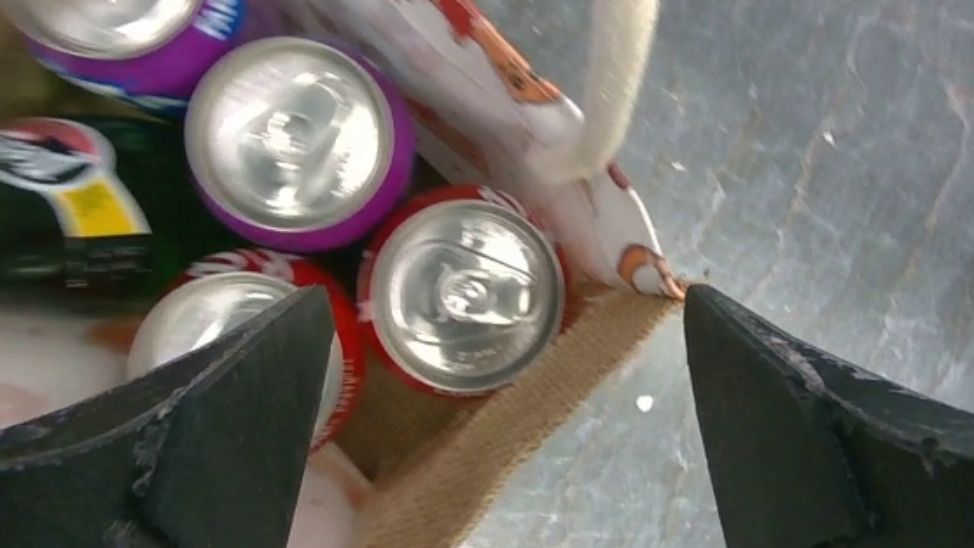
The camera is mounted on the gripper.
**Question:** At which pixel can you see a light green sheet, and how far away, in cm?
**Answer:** Not in view

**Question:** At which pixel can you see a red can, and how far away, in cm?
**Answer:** x=452, y=293, 19 cm

